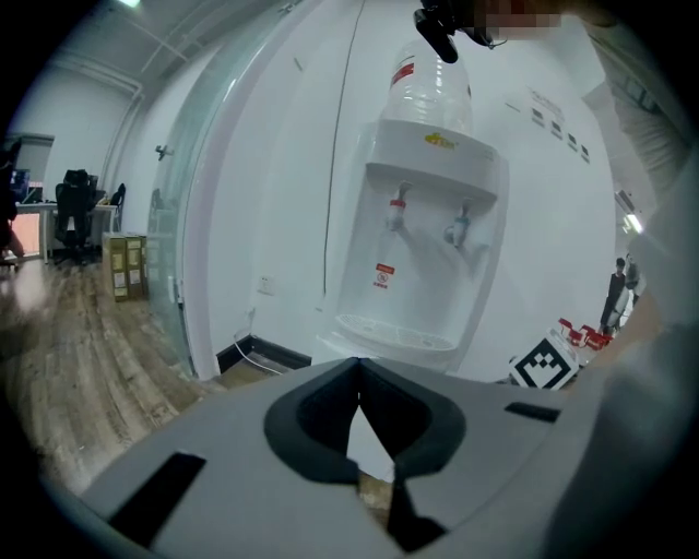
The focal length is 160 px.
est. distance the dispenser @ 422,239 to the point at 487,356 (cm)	63
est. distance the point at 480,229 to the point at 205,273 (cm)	74
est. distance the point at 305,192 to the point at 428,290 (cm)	54
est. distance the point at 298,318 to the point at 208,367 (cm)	42
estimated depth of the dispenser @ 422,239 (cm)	29
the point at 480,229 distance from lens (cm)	25
